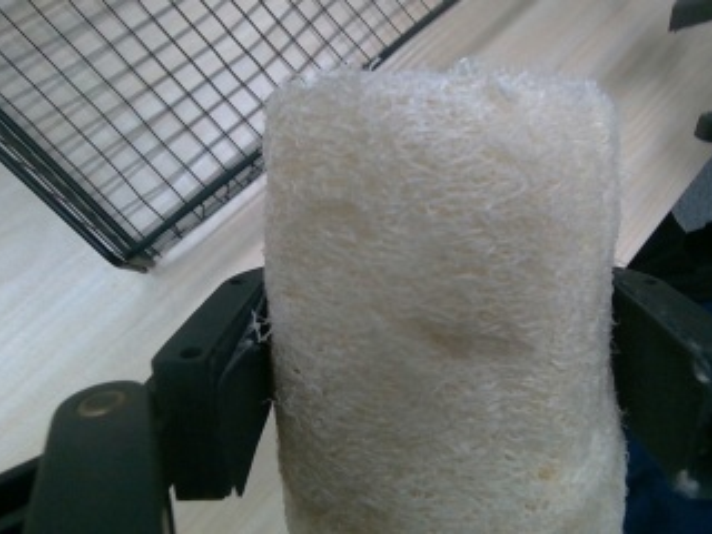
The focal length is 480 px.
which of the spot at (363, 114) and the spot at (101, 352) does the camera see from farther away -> spot at (101, 352)
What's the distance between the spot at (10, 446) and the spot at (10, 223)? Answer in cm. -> 9.9
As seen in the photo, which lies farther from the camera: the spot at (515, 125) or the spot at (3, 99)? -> spot at (3, 99)
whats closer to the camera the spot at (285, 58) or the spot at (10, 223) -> spot at (10, 223)
